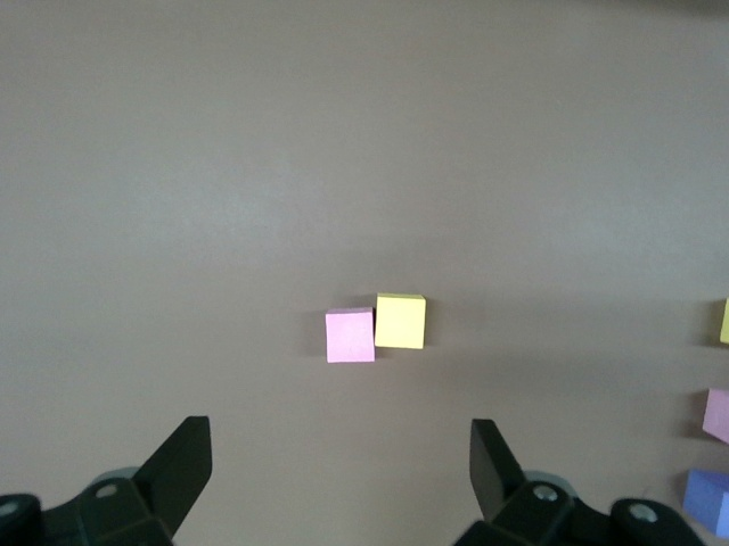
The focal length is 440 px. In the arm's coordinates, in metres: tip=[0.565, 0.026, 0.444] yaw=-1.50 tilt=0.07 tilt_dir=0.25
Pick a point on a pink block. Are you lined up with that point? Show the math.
Pink block: pixel (350, 327)
Where the gripper would land: (364, 321)
Gap right in the picture: about -0.019 m
Gap up in the picture: about -0.007 m
Picture right, in the arm's axes = (cos(yaw), sin(yaw)) = (cos(-1.50), sin(-1.50)) = (0.071, -0.997)
Picture up, in the arm's axes = (-sin(yaw), cos(yaw)) = (0.997, 0.071)
Move = gap right * picture right + gap up * picture up = -0.019 * (0.071, -0.997) + (-0.007) * (0.997, 0.071) = (-0.008, 0.018) m
New position = tip + move = (0.565, 0.026) + (-0.008, 0.018) = (0.557, 0.044) m
Distance to move = sqrt((-0.008)^2 + 0.018^2) = 0.01970 m
Lined up (within 0.02 m)? 0.01970 < 0.02, so yes
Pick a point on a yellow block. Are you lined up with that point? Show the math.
Yellow block: pixel (401, 312)
Where the gripper would land: (364, 321)
Gap right in the picture: about 0.046 m
Gap up in the picture: about 0.011 m
Picture right, in the arm's axes = (cos(yaw), sin(yaw)) = (cos(-1.50), sin(-1.50)) = (0.071, -0.997)
Picture up, in the arm's axes = (-sin(yaw), cos(yaw)) = (0.997, 0.071)
Move = gap right * picture right + gap up * picture up = 0.046 * (0.071, -0.997) + 0.011 * (0.997, 0.071) = (0.014, -0.045) m
New position = tip + move = (0.565, 0.026) + (0.014, -0.045) = (0.579, -0.019) m
Distance to move = sqrt(0.014^2 + (-0.045)^2) = 0.047 m
Lined up (within 0.02 m)? 0.047 >= 0.02, so no
